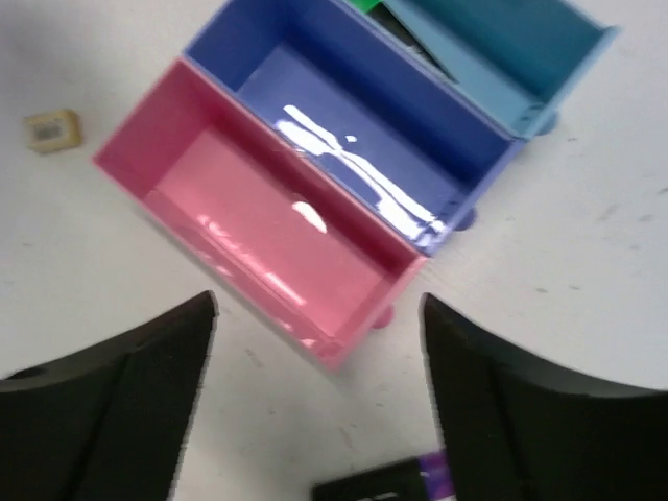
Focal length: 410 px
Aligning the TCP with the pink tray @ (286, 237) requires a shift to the left.
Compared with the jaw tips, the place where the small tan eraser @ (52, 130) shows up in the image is higher.
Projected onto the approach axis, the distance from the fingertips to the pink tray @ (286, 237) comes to 10.0 cm.
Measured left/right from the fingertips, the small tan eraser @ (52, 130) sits 18.6 cm left.
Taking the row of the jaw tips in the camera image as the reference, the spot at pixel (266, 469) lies below it.
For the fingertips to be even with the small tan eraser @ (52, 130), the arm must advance 15.6 cm.
